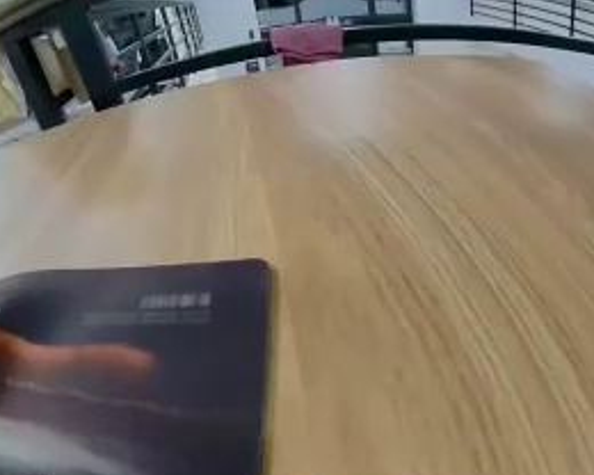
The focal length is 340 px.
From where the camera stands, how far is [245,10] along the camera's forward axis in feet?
20.22

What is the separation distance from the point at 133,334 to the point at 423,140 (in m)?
0.28

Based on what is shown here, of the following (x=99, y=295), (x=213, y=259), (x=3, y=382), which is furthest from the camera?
(x=213, y=259)

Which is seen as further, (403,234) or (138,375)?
(403,234)

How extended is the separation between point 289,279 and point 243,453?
0.09m

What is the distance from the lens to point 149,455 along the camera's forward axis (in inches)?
3.89

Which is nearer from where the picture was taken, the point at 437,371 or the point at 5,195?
the point at 437,371

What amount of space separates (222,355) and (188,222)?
113 mm

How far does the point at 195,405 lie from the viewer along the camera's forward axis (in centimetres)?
11.8

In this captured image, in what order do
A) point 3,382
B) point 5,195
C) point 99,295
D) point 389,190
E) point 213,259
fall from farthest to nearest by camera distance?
point 5,195 → point 389,190 → point 213,259 → point 99,295 → point 3,382

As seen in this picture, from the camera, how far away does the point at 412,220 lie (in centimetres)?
22.0

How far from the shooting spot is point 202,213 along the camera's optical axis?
0.765 ft

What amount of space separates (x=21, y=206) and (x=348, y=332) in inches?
12.97

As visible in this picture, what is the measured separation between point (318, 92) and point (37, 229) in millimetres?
363

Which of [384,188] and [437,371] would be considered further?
[384,188]

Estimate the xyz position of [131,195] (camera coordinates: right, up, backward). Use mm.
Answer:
(-132, 40, -265)

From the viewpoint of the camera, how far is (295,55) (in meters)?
0.66

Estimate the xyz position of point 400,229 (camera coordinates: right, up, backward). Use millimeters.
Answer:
(59, 5, -212)

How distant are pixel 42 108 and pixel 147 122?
1.393ft

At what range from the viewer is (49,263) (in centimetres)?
19.5

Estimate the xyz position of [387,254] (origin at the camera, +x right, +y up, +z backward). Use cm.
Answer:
(4.7, -0.8, -19.4)

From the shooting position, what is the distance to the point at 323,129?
1.124ft

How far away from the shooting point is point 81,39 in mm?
566
